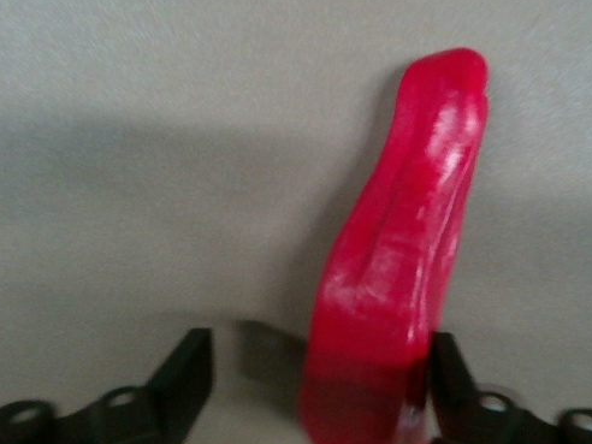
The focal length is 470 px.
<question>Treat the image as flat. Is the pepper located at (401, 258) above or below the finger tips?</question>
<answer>above</answer>
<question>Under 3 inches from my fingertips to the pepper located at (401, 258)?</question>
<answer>yes</answer>
